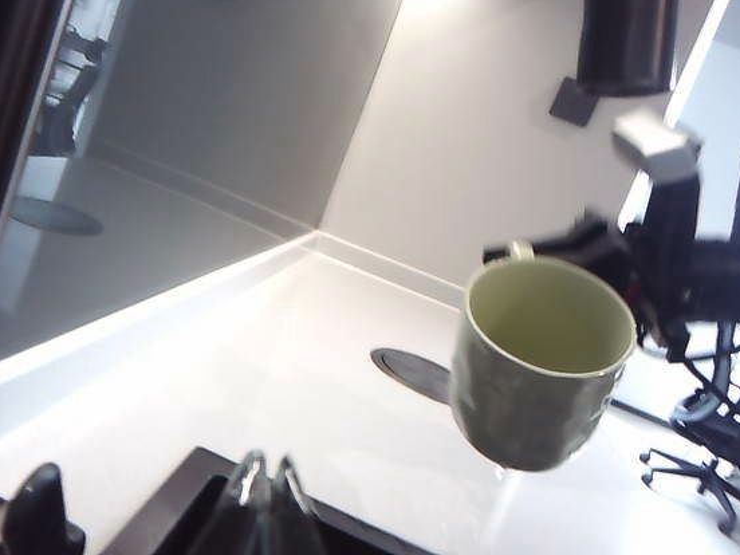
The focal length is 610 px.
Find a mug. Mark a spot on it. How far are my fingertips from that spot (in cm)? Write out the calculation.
Where the fingertips would meet: at (271, 478), depth ≈ 9.5 cm
Mug: at (547, 333), depth ≈ 37.6 cm
Forward = object depth − fingertip depth = 37.6 − 9.5 = 28.1 cm
Right of the fingertips ≈ 14.3 cm
Down from the fingertips ≈ 2.3 cm
Total distance = √(forward² + right² + down²) = √(28.1² + 14.3² + 2.3²) = 31.6 cm
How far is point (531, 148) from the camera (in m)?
1.325
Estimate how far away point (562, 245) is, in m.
0.420
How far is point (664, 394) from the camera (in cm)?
368.1
